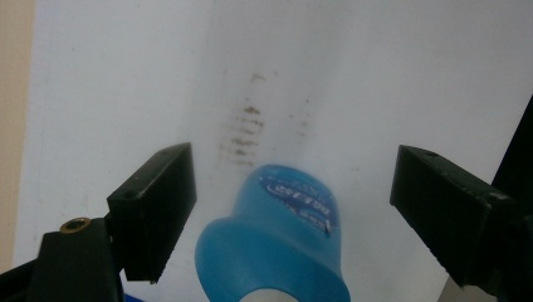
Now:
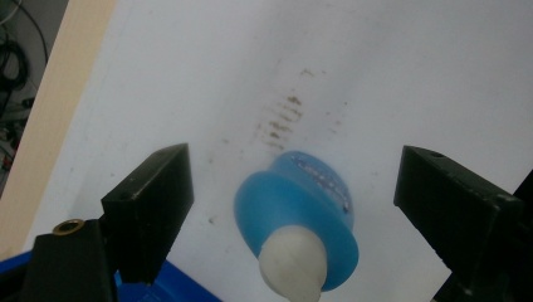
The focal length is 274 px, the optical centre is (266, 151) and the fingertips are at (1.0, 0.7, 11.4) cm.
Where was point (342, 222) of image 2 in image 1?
[323, 263]
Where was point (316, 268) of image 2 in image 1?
out of view
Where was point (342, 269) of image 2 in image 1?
out of view
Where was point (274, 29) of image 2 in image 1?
[211, 37]
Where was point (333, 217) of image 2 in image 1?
[310, 260]
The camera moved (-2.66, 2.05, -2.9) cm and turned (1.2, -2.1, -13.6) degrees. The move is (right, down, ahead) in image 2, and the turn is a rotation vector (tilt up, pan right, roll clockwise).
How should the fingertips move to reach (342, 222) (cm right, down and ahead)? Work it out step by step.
In image 1: (323, 263)
Lens distortion: small
With the camera's turn undone = (323, 263) rotated by (-1.2, 2.1, 13.6) degrees = (305, 282)
Shift in y = 282 - 222 = 60 px
Pixels from centre = 282 - 151 = 131 px
Depth = (focal length · move down - pixels from centre · move ahead) / shift = (274 · 2.05 - 131 · (-2.9)) / 60 = (561.7 - (-379.9)) / 60 = 941.6 / 60 = 15.7 cm
Right of the camera = (x - centre x) · depth / focal length = (342 - 266) · 15.7 / 274 = 4.4 cm
Down from the camera = (y - centre y) · depth / focal length = (222 - 151) · 15.7 / 274 = 4.1 cm
From the fingertips = (right, down, depth) - fingertips = (4.4, 4.1, 15.7) - (1.0, 0.7, 11.4) = (3.4, 3.4, 4.3) cm
Is that point where the fingertips would close? no
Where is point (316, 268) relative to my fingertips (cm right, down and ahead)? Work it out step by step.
In image 1: out of view, so can't triangulate
Estimated depth ≈ 12.2 cm
Right of the camera = (x - centre x) · depth / focal length = (316 - 266) · 12.2 / 274 = 2.2 cm
Down from the camera = (y - centre y) · depth / focal length = (268 - 151) · 12.2 / 274 = 5.2 cm
From the fingertips = (right, down, depth) - fingertips = (2.2, 5.2, 12.2) - (1.0, 0.7, 11.4) = (1.2, 4.5, 0.8) cm
Is that point where the fingertips would close? no
